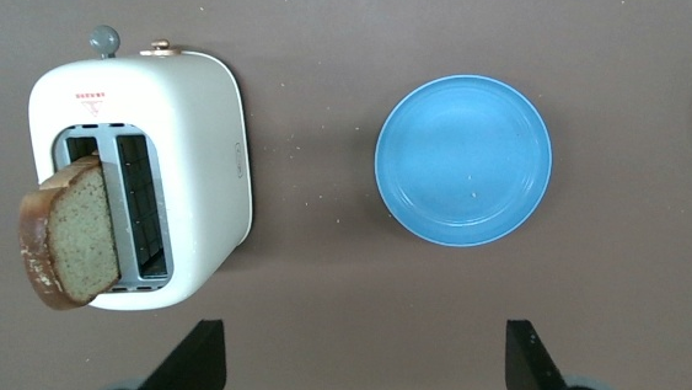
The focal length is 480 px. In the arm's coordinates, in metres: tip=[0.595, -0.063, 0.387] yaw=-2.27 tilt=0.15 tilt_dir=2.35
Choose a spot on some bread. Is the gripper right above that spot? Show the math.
Bread: at (69, 254)
Going straight down, the gripper lands at: (392, 124)
Offset right in the image ≈ -0.243 m
Offset up in the image ≈ -0.058 m
Image right, in the arm's axes = (cos(yaw), sin(yaw)) = (cos(-2.27), sin(-2.27)) = (-0.644, -0.765)
Image up, in the arm's axes = (-sin(yaw), cos(yaw)) = (0.765, -0.644)
Move = offset right · image right + offset up · image up = -0.243 · (-0.644, -0.765) + (-0.058) · (0.765, -0.644) = (0.112, 0.223) m
Goal = tip + move = (0.595, -0.063) + (0.112, 0.223) = (0.707, 0.160) m
Length of the move = √(0.112² + 0.223²) = 0.250 m
Lined up (within 0.02 m)? 0.250 ≥ 0.02, so no
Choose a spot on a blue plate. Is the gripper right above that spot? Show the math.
Blue plate: at (462, 159)
Going straight down, the gripper lands at: (392, 124)
Offset right in the image ≈ 0.079 m
Offset up in the image ≈ -0.044 m
Image right, in the arm's axes = (cos(yaw), sin(yaw)) = (cos(-2.27), sin(-2.27)) = (-0.644, -0.765)
Image up, in the arm's axes = (-sin(yaw), cos(yaw)) = (0.765, -0.644)
Move = offset right · image right + offset up · image up = 0.079 · (-0.644, -0.765) + (-0.044) · (0.765, -0.644) = (-0.085, -0.032) m
Goal = tip + move = (0.595, -0.063) + (-0.085, -0.032) = (0.510, -0.095) m
Length of the move = √((-0.085)² + (-0.032)²) = 0.091 m
Lined up (within 0.02 m)? 0.091 ≥ 0.02, so no
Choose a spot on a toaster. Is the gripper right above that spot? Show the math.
Toaster: at (156, 112)
Going straight down, the gripper lands at: (392, 124)
Offset right in the image ≈ -0.189 m
Offset up in the image ≈ 0.040 m
Image right, in the arm's axes = (cos(yaw), sin(yaw)) = (cos(-2.27), sin(-2.27)) = (-0.644, -0.765)
Image up, in the arm's axes = (-sin(yaw), cos(yaw)) = (0.765, -0.644)
Move = offset right · image right + offset up · image up = -0.189 · (-0.644, -0.765) + 0.040 · (0.765, -0.644) = (0.152, 0.119) m
Goal = tip + move = (0.595, -0.063) + (0.152, 0.119) = (0.747, 0.056) m
Length of the move = √(0.152² + 0.119²) = 0.193 m
Lined up (within 0.02 m)? 0.193 ≥ 0.02, so no
